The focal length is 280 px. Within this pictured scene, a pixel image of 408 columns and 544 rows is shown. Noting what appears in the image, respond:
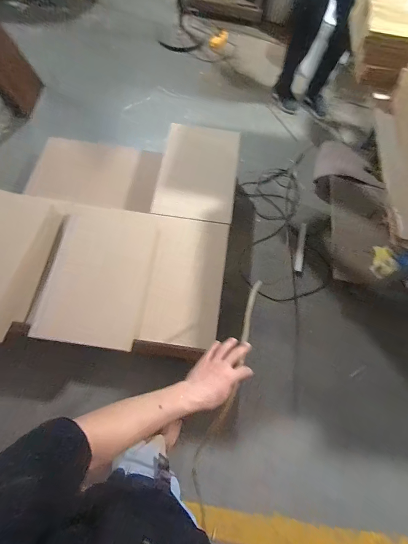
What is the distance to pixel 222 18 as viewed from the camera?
7.135 feet

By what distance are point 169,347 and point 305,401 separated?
936 millimetres

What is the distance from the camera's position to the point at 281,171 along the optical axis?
6.055ft

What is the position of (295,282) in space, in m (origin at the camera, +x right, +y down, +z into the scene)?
(0.518, 0.057, 1.591)

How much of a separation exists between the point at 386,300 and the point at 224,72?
193.6 centimetres

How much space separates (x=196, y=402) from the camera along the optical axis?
50.5cm

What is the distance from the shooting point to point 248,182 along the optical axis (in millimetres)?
1817

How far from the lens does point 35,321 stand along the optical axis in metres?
1.088

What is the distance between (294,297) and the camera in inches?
62.52

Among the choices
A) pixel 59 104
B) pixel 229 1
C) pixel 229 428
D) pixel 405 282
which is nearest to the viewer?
pixel 229 428

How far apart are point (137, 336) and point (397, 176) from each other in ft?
3.487

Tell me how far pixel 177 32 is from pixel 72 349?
2409mm

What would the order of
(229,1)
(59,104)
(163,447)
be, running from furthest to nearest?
1. (229,1)
2. (59,104)
3. (163,447)

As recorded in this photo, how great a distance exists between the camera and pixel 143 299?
1.183 m

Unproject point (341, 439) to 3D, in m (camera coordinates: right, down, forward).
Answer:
(0.763, 0.932, 1.566)

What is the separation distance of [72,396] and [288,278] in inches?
47.01

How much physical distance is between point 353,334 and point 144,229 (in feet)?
4.221

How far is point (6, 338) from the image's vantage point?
1.124 meters

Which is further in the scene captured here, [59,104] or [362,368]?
[59,104]

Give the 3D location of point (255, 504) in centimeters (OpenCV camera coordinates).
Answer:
(23.4, 105.4, 128.2)

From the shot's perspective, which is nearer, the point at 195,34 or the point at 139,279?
the point at 139,279

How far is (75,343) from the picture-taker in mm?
1122

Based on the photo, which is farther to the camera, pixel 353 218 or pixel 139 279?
pixel 353 218
